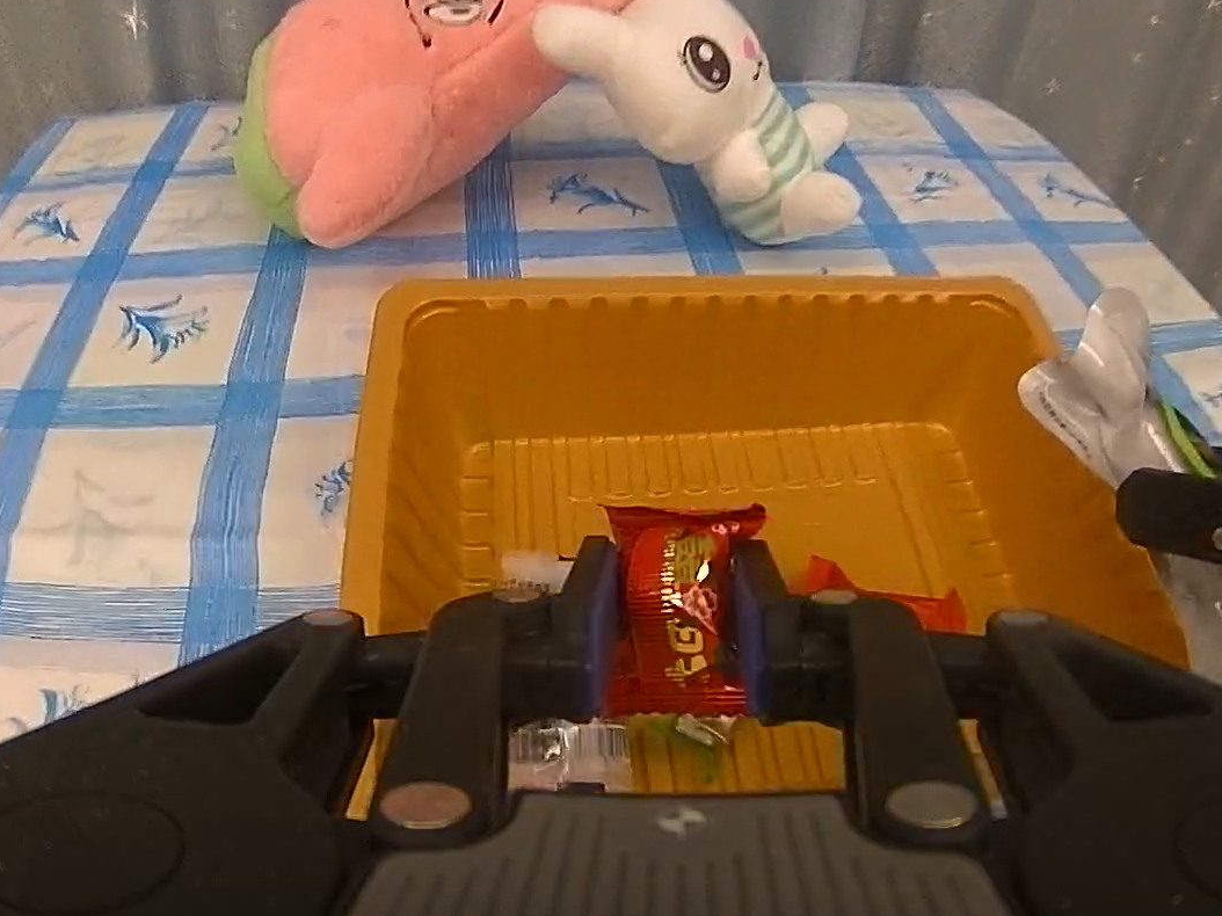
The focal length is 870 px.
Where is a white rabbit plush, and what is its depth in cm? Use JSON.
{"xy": [679, 66], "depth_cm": 39.5}
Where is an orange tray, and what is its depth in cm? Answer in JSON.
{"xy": [853, 406], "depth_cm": 37.1}
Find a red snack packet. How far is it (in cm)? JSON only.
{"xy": [674, 558], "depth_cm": 14.2}
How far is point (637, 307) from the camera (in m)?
0.329
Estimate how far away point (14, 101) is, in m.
0.549
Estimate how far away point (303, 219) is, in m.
0.363
